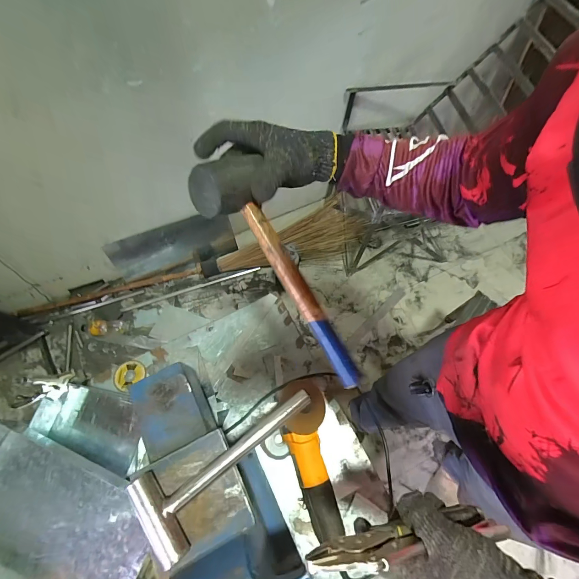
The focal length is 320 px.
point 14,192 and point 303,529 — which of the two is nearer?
point 303,529

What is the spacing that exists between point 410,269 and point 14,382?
1.658m

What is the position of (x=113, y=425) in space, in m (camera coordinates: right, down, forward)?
(-0.377, 0.291, 0.677)

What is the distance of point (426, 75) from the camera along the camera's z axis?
119.7 centimetres

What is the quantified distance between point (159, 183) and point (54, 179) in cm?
30.6

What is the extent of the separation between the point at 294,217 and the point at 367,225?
333mm

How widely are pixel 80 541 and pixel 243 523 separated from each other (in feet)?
1.015

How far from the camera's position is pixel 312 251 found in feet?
4.529

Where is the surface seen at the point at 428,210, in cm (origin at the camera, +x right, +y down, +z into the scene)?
(18.1, -10.3, 41.4)

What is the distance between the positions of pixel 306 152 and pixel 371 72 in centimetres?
97.6

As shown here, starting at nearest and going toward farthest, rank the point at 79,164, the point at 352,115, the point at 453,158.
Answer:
the point at 453,158, the point at 79,164, the point at 352,115

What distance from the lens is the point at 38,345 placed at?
1247mm

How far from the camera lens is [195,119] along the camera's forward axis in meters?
0.958

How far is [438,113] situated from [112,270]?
1537 mm

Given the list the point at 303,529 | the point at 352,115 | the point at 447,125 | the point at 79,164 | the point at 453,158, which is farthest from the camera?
the point at 447,125

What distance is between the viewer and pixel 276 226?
149.1cm

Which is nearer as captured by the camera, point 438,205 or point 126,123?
point 438,205

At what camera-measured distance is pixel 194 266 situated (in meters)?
1.402

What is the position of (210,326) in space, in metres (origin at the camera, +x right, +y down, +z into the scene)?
(-0.196, 0.093, 0.785)

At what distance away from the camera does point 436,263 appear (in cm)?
143.3

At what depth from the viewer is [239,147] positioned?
1.311 feet

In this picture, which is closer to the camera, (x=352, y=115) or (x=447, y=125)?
(x=352, y=115)

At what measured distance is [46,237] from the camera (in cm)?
112.2
